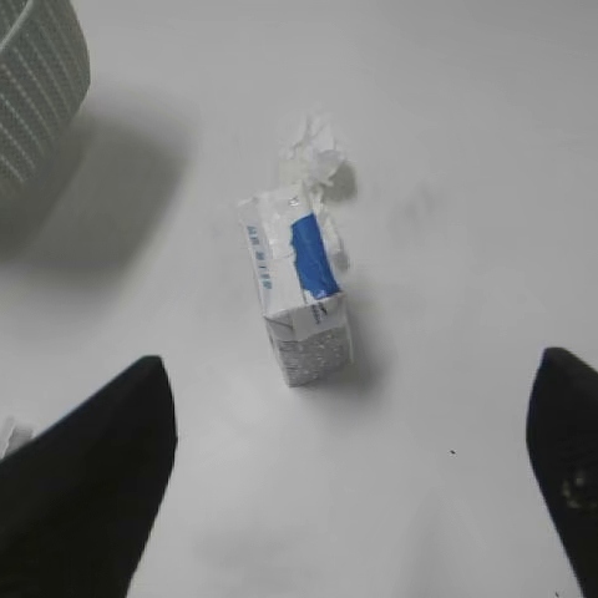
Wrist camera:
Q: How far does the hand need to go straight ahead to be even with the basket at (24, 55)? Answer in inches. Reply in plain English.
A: Something like 8.5 in.
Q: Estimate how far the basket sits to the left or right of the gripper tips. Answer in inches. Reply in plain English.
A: I'd say 6.0 in to the left.
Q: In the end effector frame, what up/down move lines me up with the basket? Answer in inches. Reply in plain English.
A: 1.9 in up in the tool frame.
